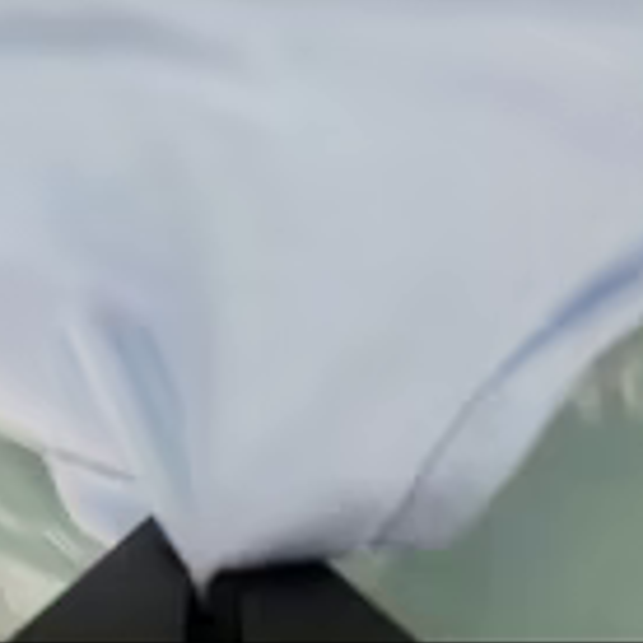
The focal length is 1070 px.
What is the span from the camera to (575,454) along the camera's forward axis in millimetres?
278

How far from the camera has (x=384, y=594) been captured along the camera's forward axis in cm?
32.5

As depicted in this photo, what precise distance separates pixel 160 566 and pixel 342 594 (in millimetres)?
27

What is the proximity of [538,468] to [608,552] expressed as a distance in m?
0.027

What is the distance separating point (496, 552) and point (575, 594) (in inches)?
0.88

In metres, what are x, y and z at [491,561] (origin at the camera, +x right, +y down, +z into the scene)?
(0.046, 0.066, 0.303)

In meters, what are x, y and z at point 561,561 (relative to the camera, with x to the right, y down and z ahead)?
(0.063, 0.063, 0.293)

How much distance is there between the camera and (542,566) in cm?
29.6

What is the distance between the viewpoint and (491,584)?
30.6cm

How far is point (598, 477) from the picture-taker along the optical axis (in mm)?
277

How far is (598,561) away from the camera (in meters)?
0.287

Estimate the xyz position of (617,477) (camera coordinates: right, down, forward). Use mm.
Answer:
(72, 39, 275)

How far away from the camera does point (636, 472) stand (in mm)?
272

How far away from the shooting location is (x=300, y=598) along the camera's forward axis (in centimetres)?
14.4

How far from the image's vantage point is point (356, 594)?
14.7cm
